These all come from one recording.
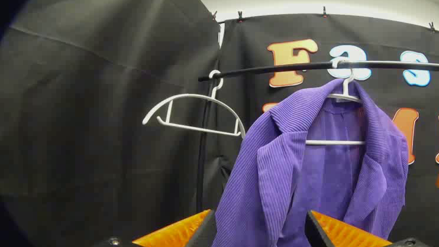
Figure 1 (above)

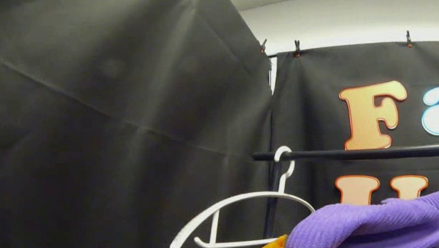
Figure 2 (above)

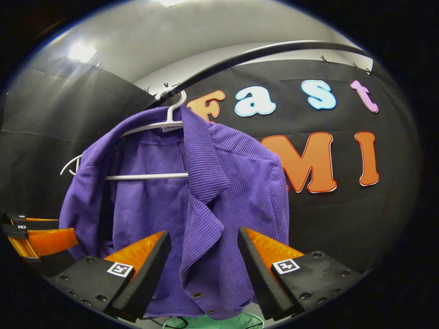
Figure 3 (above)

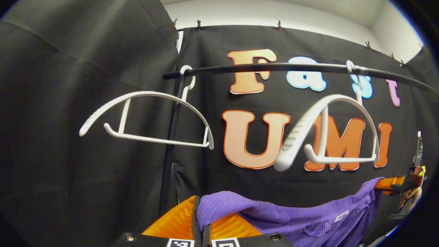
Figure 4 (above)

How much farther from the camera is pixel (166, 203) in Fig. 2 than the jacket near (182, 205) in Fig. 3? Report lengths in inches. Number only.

9.7

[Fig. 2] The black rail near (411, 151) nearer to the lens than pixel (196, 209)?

Yes.

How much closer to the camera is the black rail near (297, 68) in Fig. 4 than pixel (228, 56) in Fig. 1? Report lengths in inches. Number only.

32.4

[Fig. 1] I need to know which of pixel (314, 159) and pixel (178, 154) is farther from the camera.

pixel (178, 154)

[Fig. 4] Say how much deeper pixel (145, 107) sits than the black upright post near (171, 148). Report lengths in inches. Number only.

10.8

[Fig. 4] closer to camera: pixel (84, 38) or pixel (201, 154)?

pixel (84, 38)

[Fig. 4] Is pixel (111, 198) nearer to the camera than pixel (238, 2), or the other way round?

pixel (111, 198)

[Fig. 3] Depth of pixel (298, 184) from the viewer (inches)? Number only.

24.3

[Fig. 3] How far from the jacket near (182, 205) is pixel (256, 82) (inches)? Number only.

37.8

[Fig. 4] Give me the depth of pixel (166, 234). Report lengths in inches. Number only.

2.8

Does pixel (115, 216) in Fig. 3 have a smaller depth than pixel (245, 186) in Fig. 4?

Yes.

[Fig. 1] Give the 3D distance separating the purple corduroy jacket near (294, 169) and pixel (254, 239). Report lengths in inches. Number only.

5.3

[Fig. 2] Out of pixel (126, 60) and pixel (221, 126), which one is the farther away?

pixel (221, 126)

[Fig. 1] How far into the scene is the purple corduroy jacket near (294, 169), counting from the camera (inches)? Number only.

8.6

